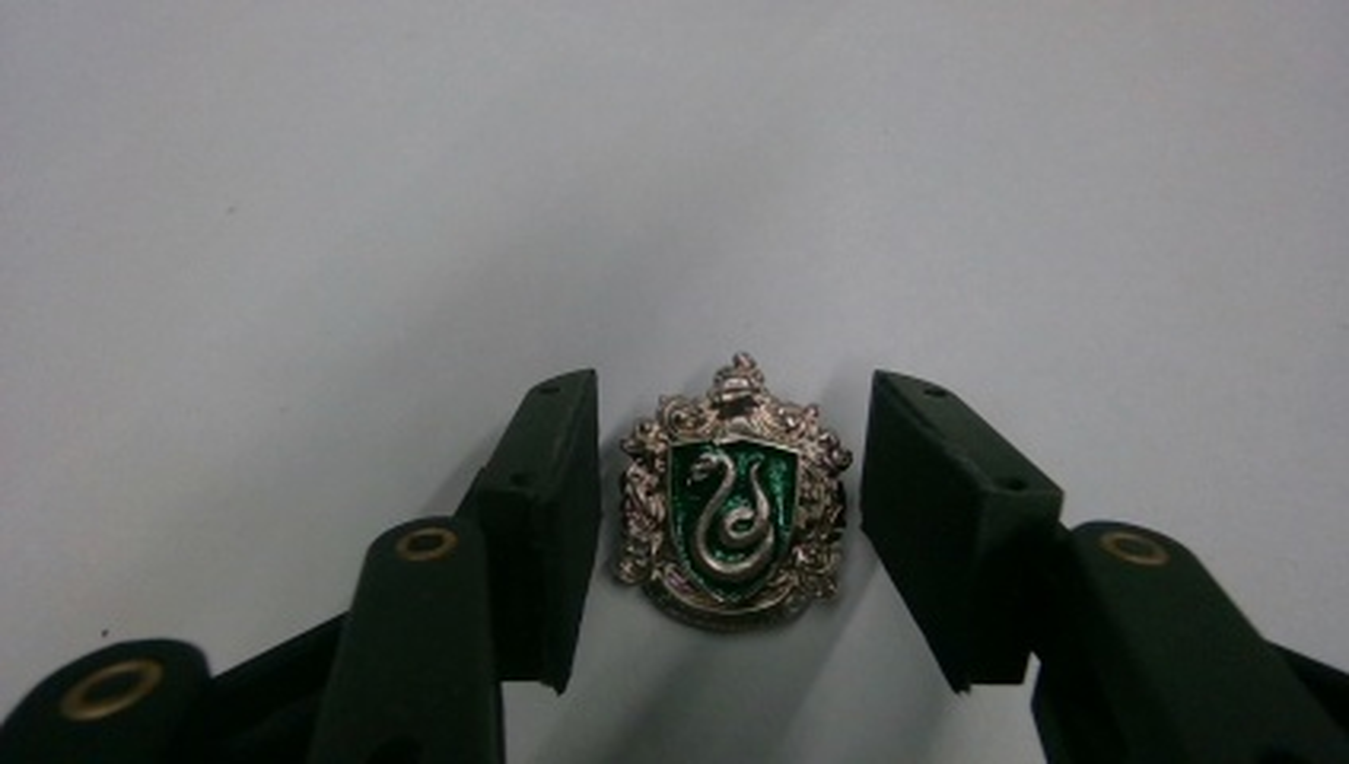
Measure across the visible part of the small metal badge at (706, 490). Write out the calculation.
True span ~ 3.0 cm
Opposite edges: (622, 486), (842, 497)
Span in the image = sqrt((842 - 622)**2 + (497 - 486)**2) = 220 px
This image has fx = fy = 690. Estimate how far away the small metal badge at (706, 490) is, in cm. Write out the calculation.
Depth = focal length * true span / span in the image = 690 * 3.0 / 220 = 9.4 cm
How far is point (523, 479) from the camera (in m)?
0.07
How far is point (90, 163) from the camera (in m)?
0.14
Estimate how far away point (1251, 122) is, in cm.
14.6
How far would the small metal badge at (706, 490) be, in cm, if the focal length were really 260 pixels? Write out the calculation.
Depth = focal length * true span / span in the image = 260 * 3.0 / 220 = 3.5 cm
